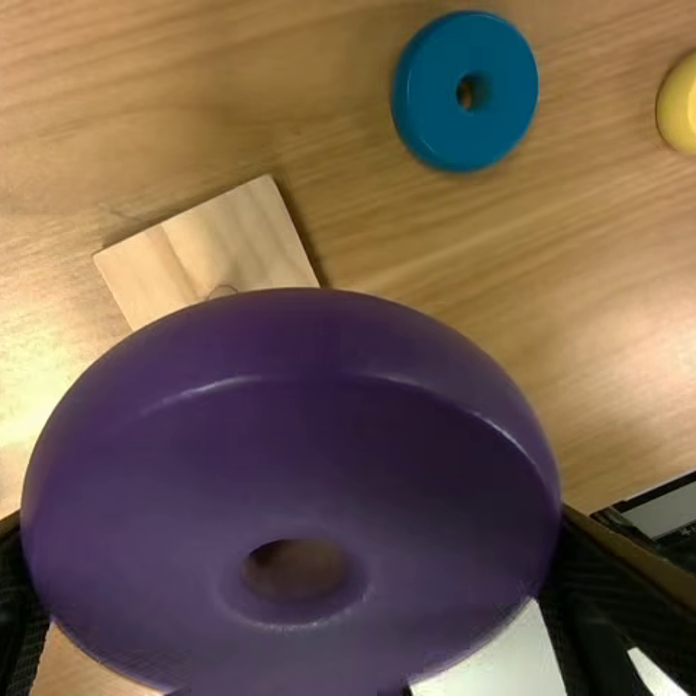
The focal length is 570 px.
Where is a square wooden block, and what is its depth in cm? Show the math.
Pixel: (205, 260)
Endpoints: (119, 305), (294, 229)
Span in pixels = √((294 − 119)² + (305 − 229)²) = 191 px
Actual span ≈ 8.3 cm
Depth = focal length × actual span ÷ span in pixels = 570 × 8.3 ÷ 191 = 24.8 cm
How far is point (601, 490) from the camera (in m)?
0.343
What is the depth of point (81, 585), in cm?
7.7
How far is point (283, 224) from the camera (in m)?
0.248
